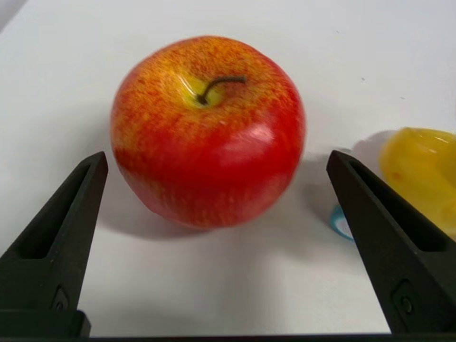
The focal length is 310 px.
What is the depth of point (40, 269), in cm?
6.9
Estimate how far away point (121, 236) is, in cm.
16.5
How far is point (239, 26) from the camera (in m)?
0.245
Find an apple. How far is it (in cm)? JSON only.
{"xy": [207, 124], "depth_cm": 10.2}
